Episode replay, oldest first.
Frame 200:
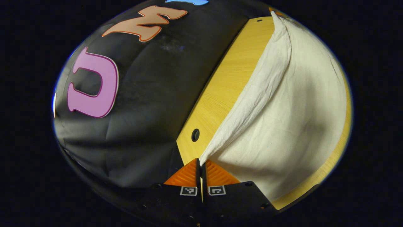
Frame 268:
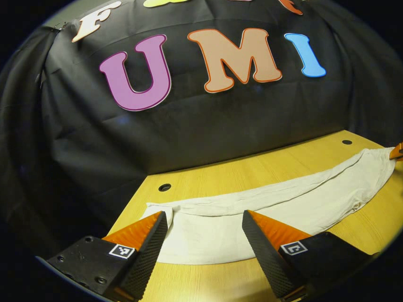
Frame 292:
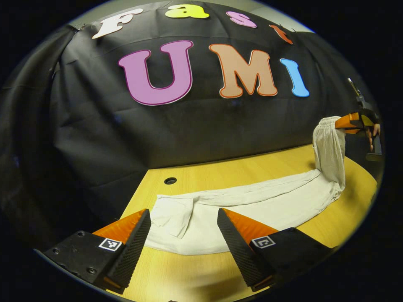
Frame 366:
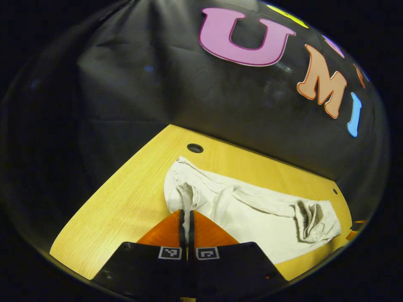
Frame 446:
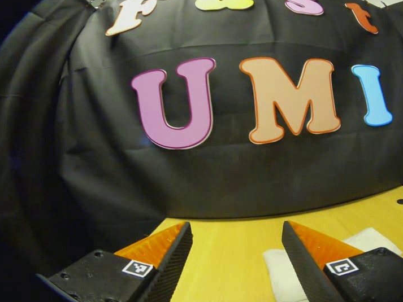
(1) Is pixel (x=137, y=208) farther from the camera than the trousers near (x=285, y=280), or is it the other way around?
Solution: It's pixel (x=137, y=208).
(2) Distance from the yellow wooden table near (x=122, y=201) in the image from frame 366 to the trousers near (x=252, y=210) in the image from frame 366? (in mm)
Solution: 247 mm
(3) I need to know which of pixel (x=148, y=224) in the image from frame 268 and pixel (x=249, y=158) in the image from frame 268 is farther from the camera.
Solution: Pixel (x=249, y=158) in the image from frame 268, it's more distant.
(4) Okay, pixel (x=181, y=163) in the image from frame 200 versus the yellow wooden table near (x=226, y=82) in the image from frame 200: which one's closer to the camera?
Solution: The yellow wooden table near (x=226, y=82) in the image from frame 200 is closer.
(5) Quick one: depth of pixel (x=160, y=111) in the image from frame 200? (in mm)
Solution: 373 mm, roughly.
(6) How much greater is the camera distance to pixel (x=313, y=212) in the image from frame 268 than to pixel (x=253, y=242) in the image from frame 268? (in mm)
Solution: Approximately 130 mm.
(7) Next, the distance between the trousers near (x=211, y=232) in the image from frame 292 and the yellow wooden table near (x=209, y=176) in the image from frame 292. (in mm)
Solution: Looks like 285 mm.
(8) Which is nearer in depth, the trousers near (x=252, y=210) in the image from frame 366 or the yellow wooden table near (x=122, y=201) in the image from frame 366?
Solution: Closer: the yellow wooden table
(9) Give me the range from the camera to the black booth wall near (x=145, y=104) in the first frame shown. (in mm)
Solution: Around 330 mm.
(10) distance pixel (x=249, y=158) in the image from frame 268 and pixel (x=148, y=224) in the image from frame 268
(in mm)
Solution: 553 mm
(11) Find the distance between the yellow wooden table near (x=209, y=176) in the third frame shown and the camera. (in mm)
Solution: Maybe 514 mm.
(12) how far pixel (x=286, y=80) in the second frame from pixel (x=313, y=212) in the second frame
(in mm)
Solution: Just about 548 mm.
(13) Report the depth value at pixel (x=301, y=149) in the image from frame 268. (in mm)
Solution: The depth is 551 mm.
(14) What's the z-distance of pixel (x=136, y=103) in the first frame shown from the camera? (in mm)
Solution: Roughly 312 mm from the viewpoint.
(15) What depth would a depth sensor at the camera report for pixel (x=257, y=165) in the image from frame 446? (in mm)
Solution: Roughly 551 mm.
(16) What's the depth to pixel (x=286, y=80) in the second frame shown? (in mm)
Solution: I'd say 481 mm.
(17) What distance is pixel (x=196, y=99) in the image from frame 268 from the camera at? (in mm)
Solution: It's 511 mm away.
